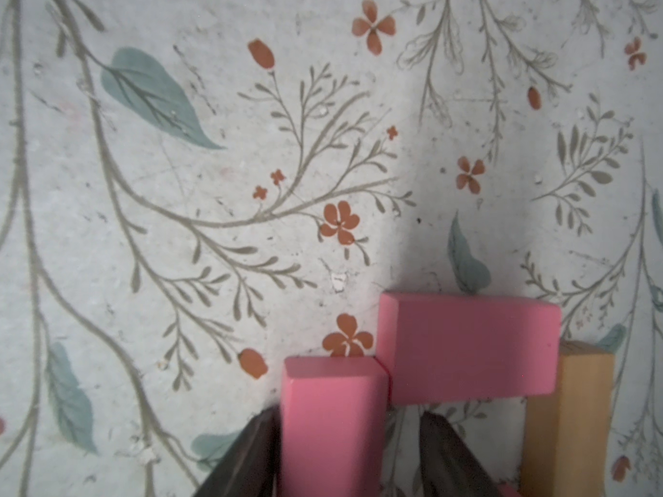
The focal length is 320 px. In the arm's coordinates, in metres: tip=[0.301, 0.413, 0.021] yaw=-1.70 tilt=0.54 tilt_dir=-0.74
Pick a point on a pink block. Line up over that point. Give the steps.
Pink block: at (331, 439)
Going straight down, the gripper lands at: (354, 433)
Error right in the picture ≈ -0.009 m
Error up in the picture ≈ 0.004 m
Picture right, in the arm's axes = (cos(yaw), sin(yaw)) = (cos(-1.70), sin(-1.70)) = (-0.129, -0.992)
Picture up, in the arm's axes = (-sin(yaw), cos(yaw)) = (0.992, -0.129)
Move = error right × picture right + error up × picture up = -0.009 × (-0.129, -0.992) + 0.004 × (0.992, -0.129) = (0.005, 0.008) m
New position = tip + move = (0.301, 0.413) + (0.005, 0.008) = (0.306, 0.421) m
Length of the move = √(0.005² + 0.008²) = 0.009 m
Lined up before the move (within 0.02 m)? 0.009 < 0.02, so yes
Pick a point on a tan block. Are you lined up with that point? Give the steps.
Tan block: at (569, 439)
Going straight down, the gripper lands at: (354, 433)
Error right in the picture ≈ 0.078 m
Error up in the picture ≈ -0.013 m
Picture right, in the arm's axes = (cos(yaw), sin(yaw)) = (cos(-1.70), sin(-1.70)) = (-0.129, -0.992)
Picture up, in the arm's axes = (-sin(yaw), cos(yaw)) = (0.992, -0.129)
Move = error right × picture right + error up × picture up = 0.078 × (-0.129, -0.992) + (-0.013) × (0.992, -0.129) = (-0.023, -0.076) m
New position = tip + move = (0.301, 0.413) + (-0.023, -0.076) = (0.278, 0.337) m
Length of the move = √((-0.023)² + (-0.076)²) = 0.079 m
Lined up (within 0.02 m)? 0.079 ≥ 0.02, so no
